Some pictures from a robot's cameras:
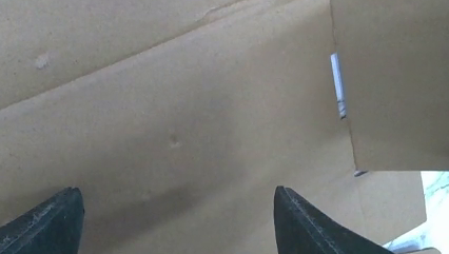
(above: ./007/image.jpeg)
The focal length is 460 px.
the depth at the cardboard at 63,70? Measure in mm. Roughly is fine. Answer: 140
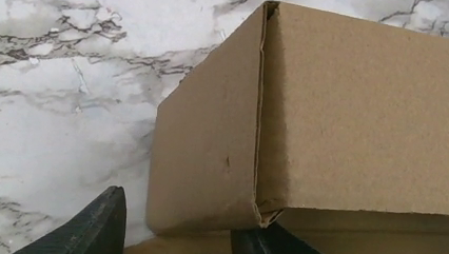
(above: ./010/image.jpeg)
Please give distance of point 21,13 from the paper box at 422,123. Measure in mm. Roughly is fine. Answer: 161
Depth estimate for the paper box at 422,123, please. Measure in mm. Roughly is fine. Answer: 115
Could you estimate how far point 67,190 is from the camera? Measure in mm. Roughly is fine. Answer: 171
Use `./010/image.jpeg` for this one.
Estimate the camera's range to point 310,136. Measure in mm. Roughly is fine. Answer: 100
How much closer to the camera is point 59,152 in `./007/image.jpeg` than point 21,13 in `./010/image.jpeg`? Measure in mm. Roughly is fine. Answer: 45
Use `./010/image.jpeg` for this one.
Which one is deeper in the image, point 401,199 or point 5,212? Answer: point 5,212
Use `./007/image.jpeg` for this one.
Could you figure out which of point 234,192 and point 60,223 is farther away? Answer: point 234,192
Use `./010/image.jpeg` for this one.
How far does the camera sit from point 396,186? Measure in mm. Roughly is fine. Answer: 107
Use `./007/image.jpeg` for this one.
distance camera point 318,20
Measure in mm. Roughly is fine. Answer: 191
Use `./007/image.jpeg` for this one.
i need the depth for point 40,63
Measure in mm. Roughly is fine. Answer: 136
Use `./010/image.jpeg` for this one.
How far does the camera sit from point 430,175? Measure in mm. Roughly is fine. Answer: 112
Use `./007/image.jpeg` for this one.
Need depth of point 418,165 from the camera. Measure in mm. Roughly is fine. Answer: 203
